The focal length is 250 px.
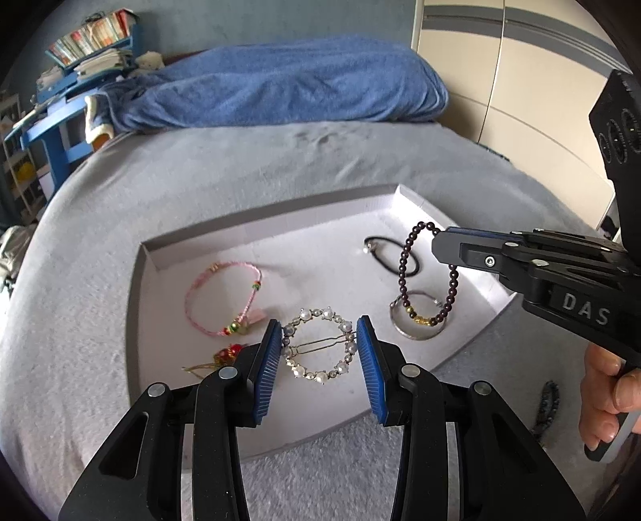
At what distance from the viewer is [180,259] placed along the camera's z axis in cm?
20.8

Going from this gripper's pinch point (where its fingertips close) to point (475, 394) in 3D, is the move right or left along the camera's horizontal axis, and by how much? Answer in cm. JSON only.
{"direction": "right", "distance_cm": 5.0}

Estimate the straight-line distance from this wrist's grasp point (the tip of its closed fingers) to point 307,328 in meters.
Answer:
0.05

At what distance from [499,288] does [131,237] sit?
0.40 m

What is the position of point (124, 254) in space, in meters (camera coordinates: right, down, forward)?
(-0.223, -0.012, 0.216)

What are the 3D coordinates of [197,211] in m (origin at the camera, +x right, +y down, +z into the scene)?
(-0.157, -0.068, 0.282)

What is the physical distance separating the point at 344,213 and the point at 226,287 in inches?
5.88

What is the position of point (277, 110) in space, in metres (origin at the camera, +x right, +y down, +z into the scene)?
(-0.141, -0.501, 0.683)

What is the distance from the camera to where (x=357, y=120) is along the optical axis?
29.39 inches

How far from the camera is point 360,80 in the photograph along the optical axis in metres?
0.71

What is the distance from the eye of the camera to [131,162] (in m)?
0.41

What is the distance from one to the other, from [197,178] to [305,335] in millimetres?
320

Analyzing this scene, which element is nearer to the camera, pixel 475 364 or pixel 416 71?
pixel 475 364

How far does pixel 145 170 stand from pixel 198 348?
0.43m

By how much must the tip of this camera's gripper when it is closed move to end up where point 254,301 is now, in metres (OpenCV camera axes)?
(-0.052, -0.005, 0.059)

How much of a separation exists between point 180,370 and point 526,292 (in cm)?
19.7

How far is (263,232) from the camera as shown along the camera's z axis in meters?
0.24

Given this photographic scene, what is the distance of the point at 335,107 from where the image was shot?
0.72 meters

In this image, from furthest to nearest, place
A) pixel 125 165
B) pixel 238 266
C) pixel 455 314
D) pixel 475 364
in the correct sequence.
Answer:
pixel 125 165 > pixel 238 266 > pixel 455 314 > pixel 475 364

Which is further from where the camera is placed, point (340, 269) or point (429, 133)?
point (429, 133)

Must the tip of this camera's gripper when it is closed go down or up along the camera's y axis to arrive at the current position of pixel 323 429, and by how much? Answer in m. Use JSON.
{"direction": "down", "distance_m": 0.064}

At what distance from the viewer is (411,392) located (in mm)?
68

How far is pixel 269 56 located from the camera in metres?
0.71

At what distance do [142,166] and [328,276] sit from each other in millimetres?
482

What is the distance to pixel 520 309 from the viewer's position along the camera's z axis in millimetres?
195

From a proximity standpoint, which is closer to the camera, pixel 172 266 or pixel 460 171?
pixel 172 266

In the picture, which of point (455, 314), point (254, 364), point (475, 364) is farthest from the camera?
point (455, 314)
